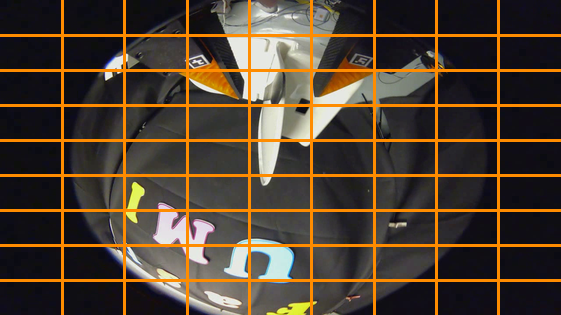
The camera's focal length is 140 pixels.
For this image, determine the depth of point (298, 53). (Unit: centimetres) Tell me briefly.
Looks like 21.7 cm.

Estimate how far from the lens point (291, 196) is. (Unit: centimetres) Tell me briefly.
The camera is 62.0 cm from point (291, 196).

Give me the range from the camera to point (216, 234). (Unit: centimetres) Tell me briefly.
About 49.3 cm from the camera.

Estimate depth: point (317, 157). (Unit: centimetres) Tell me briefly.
73.1 cm or so.

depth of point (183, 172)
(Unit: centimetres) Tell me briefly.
Point (183, 172) sits about 62.4 cm away.

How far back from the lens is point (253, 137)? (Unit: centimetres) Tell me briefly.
75.3 cm.

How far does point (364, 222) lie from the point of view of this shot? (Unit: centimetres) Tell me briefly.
It's roughly 56.5 cm from the lens.

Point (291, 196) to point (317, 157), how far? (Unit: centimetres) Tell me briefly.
Roughly 26.6 cm in a straight line.

